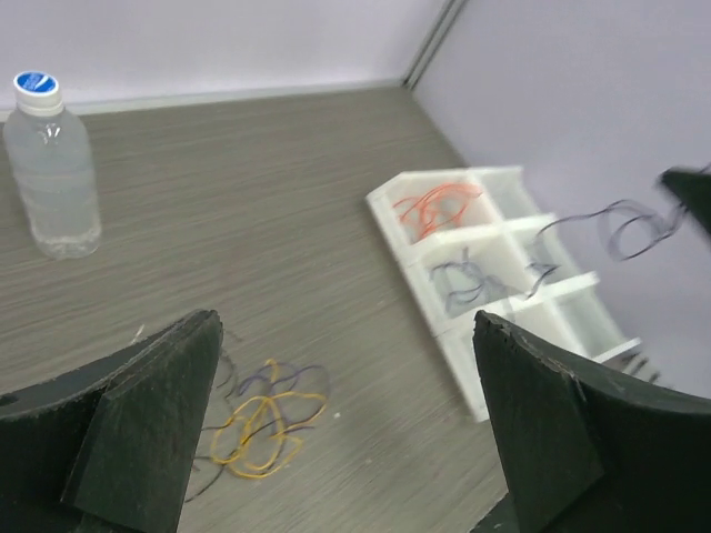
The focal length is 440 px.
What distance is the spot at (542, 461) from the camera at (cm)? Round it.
About 10 cm from the camera.
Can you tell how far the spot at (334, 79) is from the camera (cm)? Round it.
Roughly 85 cm.
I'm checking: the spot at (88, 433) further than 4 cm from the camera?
yep
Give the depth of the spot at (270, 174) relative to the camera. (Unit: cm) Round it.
About 66 cm.
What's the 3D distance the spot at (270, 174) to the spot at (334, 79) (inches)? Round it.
About 12 in.
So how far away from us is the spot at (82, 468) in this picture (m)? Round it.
About 0.07 m.
